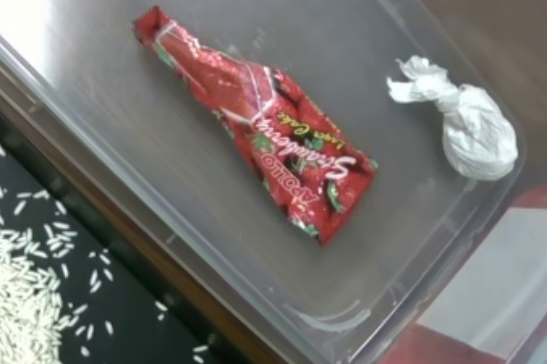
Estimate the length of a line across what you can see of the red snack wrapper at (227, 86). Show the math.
Physical size ≈ 13.6 cm
Edge pixels: (151, 10), (352, 211)
Size in pixels = √((352 - 151)² + (211 - 10)²) = 284 px
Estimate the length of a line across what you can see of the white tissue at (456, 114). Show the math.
Physical size ≈ 7.8 cm
Edge pixels: (409, 61), (507, 172)
Size in pixels = √((507 - 409)² + (172 - 61)²) = 148 px
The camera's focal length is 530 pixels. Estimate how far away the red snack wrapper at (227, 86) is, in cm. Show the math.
Depth = focal length × physical size / size in pixels = 530 × 13.6 / 284 = 25.4 cm
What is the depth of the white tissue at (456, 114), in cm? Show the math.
Depth = focal length × physical size / size in pixels = 530 × 7.8 / 148 = 27.9 cm
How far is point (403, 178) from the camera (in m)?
0.290
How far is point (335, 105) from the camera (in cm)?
28.1
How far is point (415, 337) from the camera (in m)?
0.262
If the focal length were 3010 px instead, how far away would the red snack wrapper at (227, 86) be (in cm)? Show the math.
Depth = focal length × physical size / size in pixels = 3010 × 13.6 / 284 = 144.1 cm
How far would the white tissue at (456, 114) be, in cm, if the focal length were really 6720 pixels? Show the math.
Depth = focal length × physical size / size in pixels = 6720 × 7.8 / 148 = 354.2 cm
